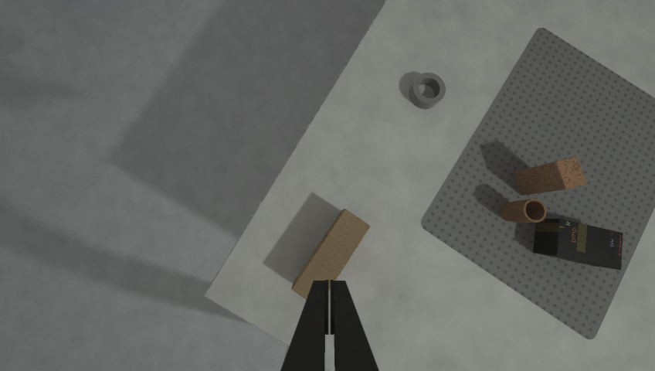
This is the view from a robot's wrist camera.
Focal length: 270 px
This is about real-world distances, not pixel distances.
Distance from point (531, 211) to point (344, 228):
0.262 m
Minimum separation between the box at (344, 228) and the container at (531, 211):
0.201 m
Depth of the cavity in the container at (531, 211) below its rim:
0.043 m
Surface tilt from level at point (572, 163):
0°
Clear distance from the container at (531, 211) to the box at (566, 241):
0.027 m
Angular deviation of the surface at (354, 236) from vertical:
90°
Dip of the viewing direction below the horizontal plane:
81°
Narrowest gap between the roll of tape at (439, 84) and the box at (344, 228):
0.197 m
